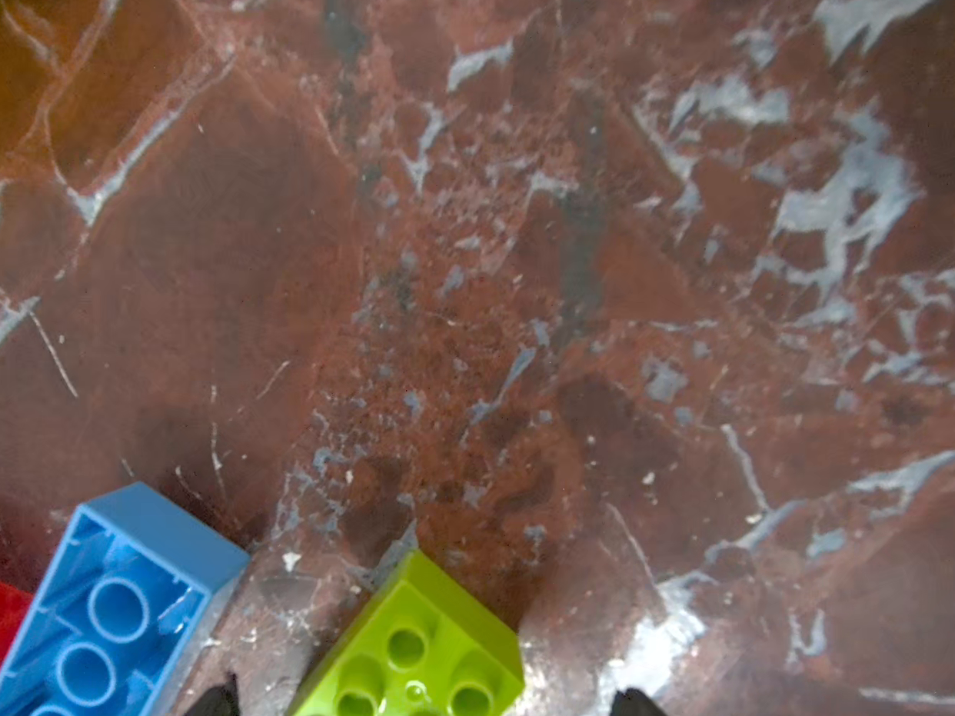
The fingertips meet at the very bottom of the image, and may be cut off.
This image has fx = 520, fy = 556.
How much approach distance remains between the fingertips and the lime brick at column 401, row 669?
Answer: Estimated 0.005 m.
